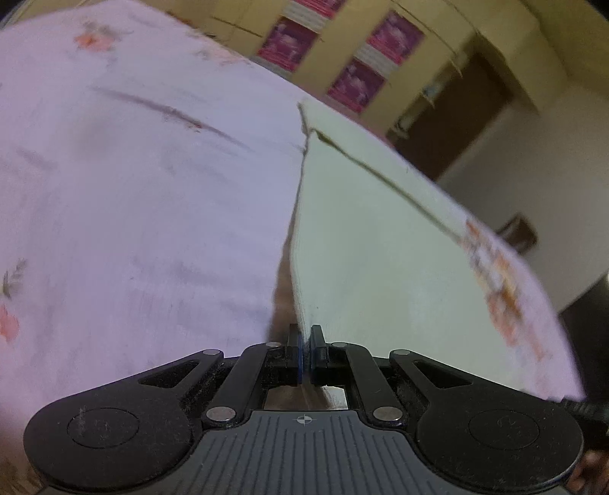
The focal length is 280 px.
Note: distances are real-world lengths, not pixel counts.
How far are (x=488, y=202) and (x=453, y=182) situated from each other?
72.1 cm

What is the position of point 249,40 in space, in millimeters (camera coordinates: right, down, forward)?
(-462, -1947, 1881)

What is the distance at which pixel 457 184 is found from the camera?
3226mm

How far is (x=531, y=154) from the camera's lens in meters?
2.157

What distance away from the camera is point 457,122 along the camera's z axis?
2.781 m

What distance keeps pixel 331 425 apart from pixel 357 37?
9.058 ft

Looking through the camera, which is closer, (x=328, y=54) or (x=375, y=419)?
(x=375, y=419)

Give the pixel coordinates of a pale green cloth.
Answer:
[380, 247]

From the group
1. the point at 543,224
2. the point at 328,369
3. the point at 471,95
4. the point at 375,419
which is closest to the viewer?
the point at 375,419

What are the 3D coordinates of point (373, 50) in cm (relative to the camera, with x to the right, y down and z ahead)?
(62.0, -191.3, 196.1)

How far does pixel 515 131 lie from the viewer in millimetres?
2391

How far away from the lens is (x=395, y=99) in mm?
2318

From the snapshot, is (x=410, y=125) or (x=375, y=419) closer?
(x=375, y=419)

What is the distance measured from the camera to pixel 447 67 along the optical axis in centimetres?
217.3

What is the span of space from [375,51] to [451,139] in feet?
5.264

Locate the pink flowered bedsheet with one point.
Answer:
(132, 191)

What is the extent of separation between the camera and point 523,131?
2.275 metres

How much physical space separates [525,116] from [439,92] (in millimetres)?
1111

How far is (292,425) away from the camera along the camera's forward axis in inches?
2.38
